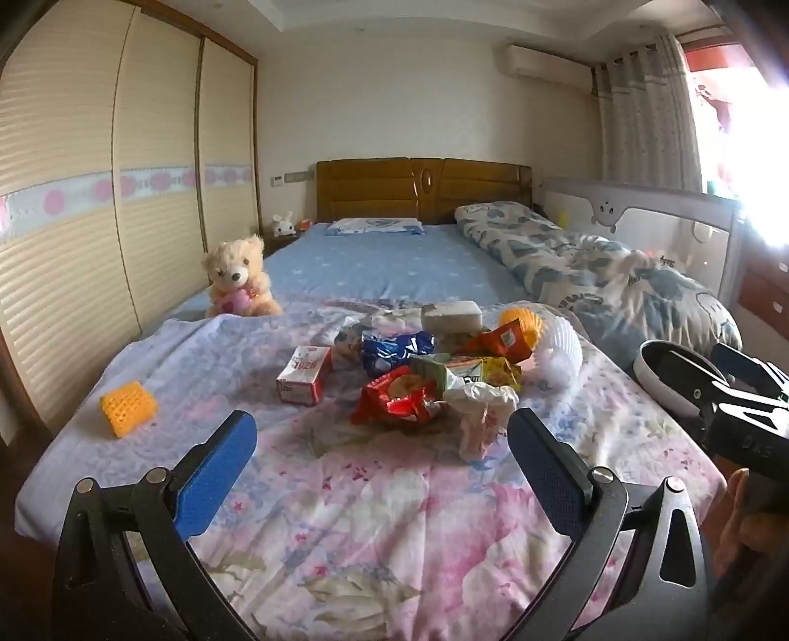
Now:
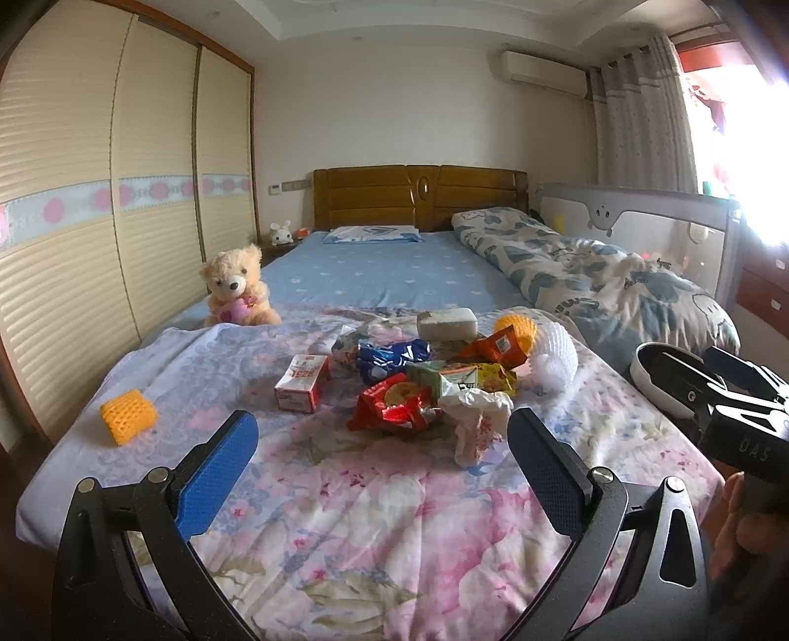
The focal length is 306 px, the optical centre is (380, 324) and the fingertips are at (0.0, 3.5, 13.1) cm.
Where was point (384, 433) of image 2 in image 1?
[387, 426]
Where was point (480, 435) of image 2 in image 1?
[485, 429]
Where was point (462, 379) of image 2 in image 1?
[467, 372]
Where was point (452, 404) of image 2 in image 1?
[457, 397]
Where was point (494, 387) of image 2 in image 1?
[499, 381]
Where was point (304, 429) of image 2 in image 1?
[306, 421]
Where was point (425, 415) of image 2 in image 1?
[430, 408]
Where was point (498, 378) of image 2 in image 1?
[503, 372]
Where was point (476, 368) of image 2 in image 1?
[481, 361]
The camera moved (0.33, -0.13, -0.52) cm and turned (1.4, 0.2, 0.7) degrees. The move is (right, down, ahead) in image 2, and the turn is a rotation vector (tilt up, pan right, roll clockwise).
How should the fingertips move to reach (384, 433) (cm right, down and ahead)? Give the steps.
Match in image 1: (387, 426)
Lens distortion: small
Without the rotation = (387, 426) rotated by (-1.4, -0.2, -0.7) degrees = (387, 434)
Parallax in x = 387 - 384 = 3 px, too small to triangulate
Depth by eye ≈ 30.0 cm
Right of the camera ≈ 0.4 cm
Down from the camera ≈ 11.2 cm
From the fingertips = (right, down, depth) - fingertips = (0.4, 11.2, 30.0) - (0.0, 3.5, 13.1) = (0.4, 7.7, 16.9) cm
Between the fingers? no
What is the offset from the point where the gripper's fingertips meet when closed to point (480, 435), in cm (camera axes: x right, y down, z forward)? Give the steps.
Match in image 1: (485, 429)
Lens distortion: small
Without the rotation = (485, 429) rotated by (-1.4, -0.2, -0.7) degrees = (486, 436)
Parallax in x = 486 - 480 = 6 px, too small to triangulate
Depth by eye ≈ 24.5 cm
Right of the camera ≈ 8.8 cm
Down from the camera ≈ 9.8 cm
From the fingertips = (right, down, depth) - fingertips = (8.8, 9.8, 24.5) - (0.0, 3.5, 13.1) = (8.8, 6.3, 11.4) cm
Between the fingers? no
